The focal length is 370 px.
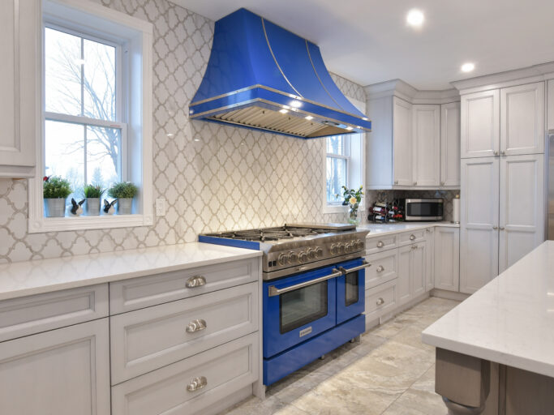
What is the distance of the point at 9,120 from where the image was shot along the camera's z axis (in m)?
1.52

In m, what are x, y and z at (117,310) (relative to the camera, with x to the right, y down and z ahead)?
(-0.71, 0.46, 1.61)

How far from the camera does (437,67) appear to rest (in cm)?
394

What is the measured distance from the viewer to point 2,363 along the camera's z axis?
130 centimetres

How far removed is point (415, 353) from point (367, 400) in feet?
2.81

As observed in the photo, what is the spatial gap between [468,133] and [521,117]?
0.52 m

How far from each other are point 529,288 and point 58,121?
2.46 metres

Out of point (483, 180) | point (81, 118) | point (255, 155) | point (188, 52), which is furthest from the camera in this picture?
point (483, 180)

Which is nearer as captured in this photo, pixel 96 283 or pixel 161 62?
pixel 96 283

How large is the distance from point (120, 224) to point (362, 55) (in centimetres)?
272

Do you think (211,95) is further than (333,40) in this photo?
No

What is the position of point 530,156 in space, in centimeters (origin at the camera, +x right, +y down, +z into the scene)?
(271, -55, 400)

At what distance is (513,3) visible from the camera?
2664mm

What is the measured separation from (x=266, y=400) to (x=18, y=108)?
2065 mm

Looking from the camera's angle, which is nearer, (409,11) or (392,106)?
(409,11)

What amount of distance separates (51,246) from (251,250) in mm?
1120

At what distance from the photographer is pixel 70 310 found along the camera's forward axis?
1468 millimetres

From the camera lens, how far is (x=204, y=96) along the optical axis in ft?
8.54

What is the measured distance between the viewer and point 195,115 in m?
2.59

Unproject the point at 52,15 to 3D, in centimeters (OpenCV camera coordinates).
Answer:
(-132, -112, 211)

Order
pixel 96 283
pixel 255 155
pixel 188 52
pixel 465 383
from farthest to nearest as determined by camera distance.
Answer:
pixel 255 155, pixel 188 52, pixel 96 283, pixel 465 383

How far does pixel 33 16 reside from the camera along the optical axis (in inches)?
62.5

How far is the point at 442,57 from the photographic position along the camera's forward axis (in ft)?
12.0
